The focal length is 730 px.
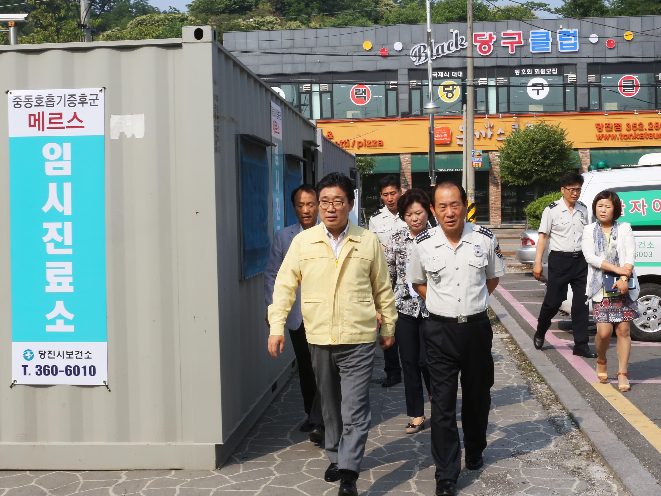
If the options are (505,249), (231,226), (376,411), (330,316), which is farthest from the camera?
(505,249)

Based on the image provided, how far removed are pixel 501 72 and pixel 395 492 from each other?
34.3 m

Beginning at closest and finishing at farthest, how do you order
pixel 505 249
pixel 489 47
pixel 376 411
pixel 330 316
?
pixel 330 316 → pixel 376 411 → pixel 505 249 → pixel 489 47

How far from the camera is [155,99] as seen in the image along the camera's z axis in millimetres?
4647

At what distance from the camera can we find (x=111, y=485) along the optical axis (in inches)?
177

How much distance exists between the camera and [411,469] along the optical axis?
15.6 ft

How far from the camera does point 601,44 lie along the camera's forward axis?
35.7 meters

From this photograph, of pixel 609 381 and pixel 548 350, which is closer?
pixel 609 381

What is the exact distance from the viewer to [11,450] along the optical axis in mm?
4784

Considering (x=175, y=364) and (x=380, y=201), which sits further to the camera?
(x=380, y=201)

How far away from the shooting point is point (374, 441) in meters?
5.37

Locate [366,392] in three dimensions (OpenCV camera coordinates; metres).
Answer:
(0.21, 0.84, 4.28)

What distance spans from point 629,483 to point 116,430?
316 cm

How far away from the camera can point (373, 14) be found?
76543mm

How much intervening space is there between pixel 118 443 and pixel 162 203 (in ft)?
5.16

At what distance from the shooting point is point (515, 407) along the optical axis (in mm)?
6163

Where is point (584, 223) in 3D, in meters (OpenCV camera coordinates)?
(2.71, -0.26, 7.77)

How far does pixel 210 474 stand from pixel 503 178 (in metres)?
32.8

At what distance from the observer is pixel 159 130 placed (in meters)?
4.65

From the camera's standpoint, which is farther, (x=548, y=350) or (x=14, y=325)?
(x=548, y=350)

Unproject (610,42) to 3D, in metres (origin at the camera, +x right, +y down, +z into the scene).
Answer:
(13.82, -10.14, 35.62)

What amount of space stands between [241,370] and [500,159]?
104ft

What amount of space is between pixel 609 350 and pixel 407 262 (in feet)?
13.2
